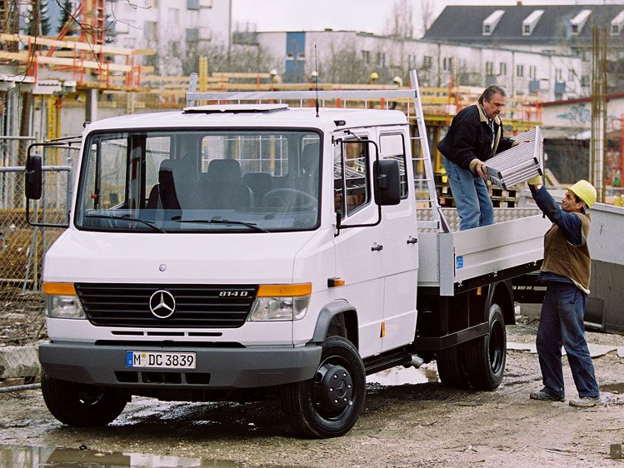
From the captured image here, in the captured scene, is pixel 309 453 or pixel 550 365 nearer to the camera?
pixel 309 453

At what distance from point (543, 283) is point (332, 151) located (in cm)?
302

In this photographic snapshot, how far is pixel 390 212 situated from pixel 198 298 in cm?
191

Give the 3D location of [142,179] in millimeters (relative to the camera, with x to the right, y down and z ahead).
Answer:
(-1213, -391, 8742)

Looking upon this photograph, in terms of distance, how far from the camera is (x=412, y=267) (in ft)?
31.9

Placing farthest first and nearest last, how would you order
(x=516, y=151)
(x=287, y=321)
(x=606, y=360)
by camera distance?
(x=606, y=360)
(x=516, y=151)
(x=287, y=321)

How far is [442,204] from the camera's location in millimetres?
13688

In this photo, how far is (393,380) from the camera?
39.4 ft

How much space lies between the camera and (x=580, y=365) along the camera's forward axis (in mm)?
10407

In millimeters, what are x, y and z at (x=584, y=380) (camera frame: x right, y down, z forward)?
(2336, 1254, 10454)

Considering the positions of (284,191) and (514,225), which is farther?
(514,225)

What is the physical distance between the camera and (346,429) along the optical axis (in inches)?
341

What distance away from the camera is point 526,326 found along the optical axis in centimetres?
1639

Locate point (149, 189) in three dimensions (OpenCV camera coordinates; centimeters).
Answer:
(-116, -32, 870)

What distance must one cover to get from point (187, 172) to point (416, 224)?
7.06 ft

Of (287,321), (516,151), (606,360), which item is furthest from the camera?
(606,360)

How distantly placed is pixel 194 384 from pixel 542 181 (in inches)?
142

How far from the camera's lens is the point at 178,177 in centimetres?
865

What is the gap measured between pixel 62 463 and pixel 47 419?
1652mm

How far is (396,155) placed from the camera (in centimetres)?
967

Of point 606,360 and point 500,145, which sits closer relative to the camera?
point 500,145

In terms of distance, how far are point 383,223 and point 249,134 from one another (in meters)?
1.26

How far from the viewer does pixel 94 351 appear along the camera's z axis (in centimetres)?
819
